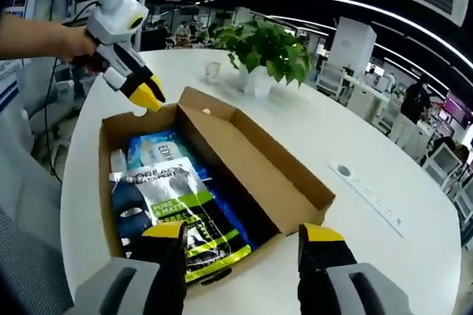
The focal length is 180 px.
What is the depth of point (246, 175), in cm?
22.3
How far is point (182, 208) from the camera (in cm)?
17.7
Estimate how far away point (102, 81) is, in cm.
58.7
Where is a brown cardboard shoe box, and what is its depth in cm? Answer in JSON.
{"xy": [274, 194], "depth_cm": 22.2}
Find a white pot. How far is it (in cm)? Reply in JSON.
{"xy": [257, 83], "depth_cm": 64.2}
